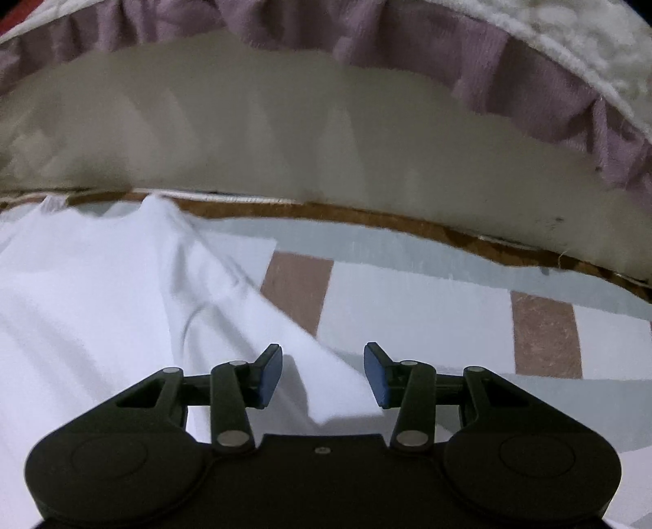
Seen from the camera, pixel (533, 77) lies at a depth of 0.097 m.
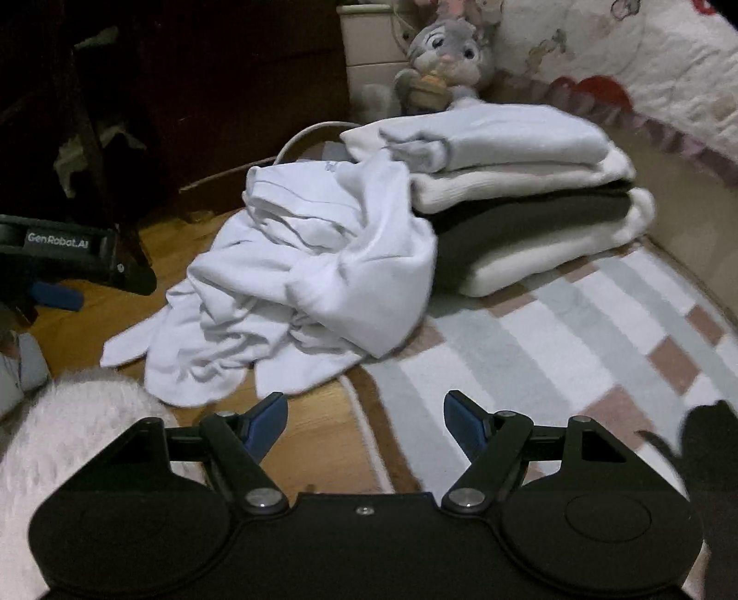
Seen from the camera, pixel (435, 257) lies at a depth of 0.321 m.
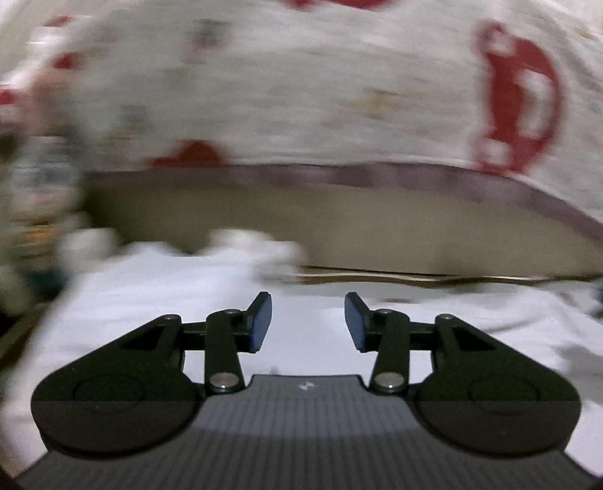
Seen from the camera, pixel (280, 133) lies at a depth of 0.418 m.
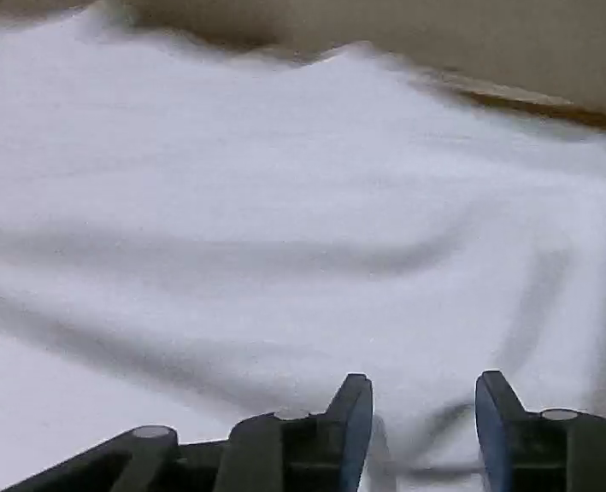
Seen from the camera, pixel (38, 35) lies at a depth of 0.400 m.
